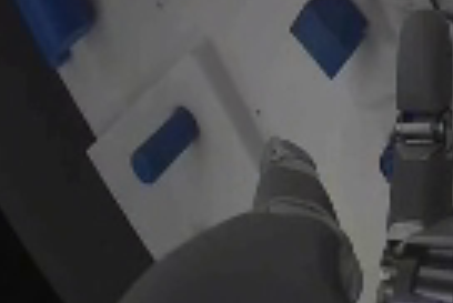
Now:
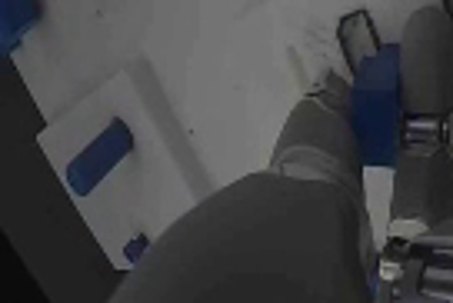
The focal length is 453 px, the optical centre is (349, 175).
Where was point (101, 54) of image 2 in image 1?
[161, 47]
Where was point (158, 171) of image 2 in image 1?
[223, 157]
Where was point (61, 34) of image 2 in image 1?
[114, 38]
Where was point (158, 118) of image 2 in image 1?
[225, 99]
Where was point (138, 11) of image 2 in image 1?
out of view
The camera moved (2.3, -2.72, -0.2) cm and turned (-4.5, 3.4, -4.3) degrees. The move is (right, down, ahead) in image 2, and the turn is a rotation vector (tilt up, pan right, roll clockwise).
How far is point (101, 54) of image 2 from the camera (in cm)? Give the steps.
Same point in image 1: (161, 47)
Lens distortion: too large to triangulate
Depth by eye: about 20.8 cm
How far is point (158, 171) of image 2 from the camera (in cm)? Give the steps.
Same point in image 1: (223, 157)
Lens distortion: too large to triangulate
Depth by eye: about 21.5 cm
